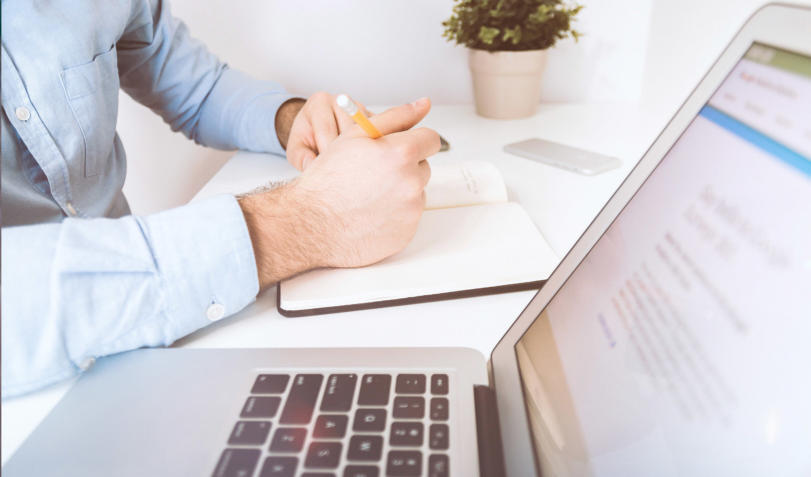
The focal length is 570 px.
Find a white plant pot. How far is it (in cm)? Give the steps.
Location: (507, 82)
Edges: (473, 86), (540, 78)
Size in pixels = √((540 - 473)² + (86 - 78)²) = 67 px
Physical size ≈ 9.6 cm
Distance from the camera = focal length · physical size / size in pixels = 570 · 9.6 / 67 = 81.7 cm
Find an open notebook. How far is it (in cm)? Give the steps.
Location: (438, 251)
Edges: (280, 311), (530, 219)
Size in pixels = √((530 - 280)² + (311 - 219)²) = 266 px
Physical size ≈ 19.9 cm
Distance from the camera = focal length · physical size / size in pixels = 570 · 19.9 / 266 = 42.6 cm
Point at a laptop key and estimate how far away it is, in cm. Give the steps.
Location: (301, 399)
Edges: (289, 423), (314, 374)
Size in pixels = √((314 - 289)² + (423 - 374)²) = 55 px
Physical size ≈ 2.8 cm
Distance from the camera = focal length · physical size / size in pixels = 570 · 2.8 / 55 = 29.0 cm
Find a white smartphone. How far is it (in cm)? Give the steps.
Location: (564, 157)
Edges: (504, 146), (621, 165)
Size in pixels = √((621 - 504)² + (165 - 146)²) = 119 px
Physical size ≈ 13.5 cm
Distance from the camera = focal length · physical size / size in pixels = 570 · 13.5 / 119 = 64.7 cm
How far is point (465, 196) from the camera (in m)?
0.52
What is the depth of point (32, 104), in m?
0.53
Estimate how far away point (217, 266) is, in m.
0.37
